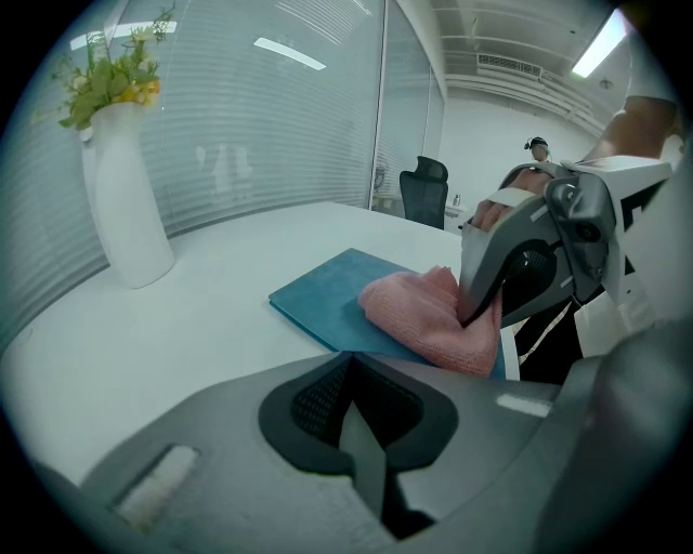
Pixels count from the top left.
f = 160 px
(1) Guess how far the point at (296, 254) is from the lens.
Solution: 25.5 cm.
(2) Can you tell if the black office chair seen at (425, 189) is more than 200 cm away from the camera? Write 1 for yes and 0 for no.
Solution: 0
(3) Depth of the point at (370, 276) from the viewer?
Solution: 20.8 cm.
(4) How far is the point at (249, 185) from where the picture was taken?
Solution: 40.8 cm.
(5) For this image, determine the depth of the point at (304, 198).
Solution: 60.2 cm.
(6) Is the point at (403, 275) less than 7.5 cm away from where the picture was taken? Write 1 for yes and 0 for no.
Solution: 0
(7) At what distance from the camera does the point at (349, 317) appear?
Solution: 15.2 cm.
